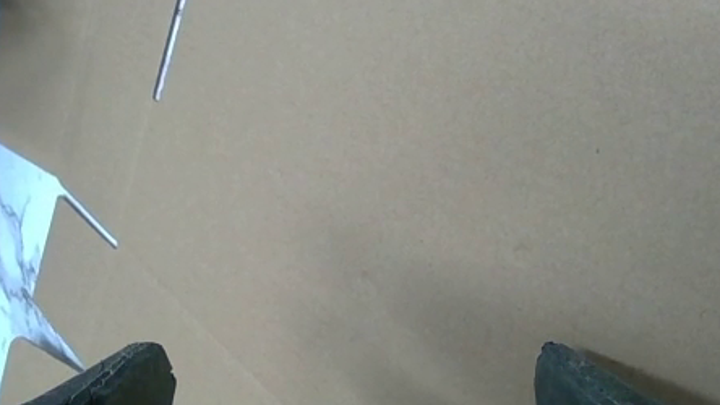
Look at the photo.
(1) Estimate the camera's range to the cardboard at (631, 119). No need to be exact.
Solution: 6 inches
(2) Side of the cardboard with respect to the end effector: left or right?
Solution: right
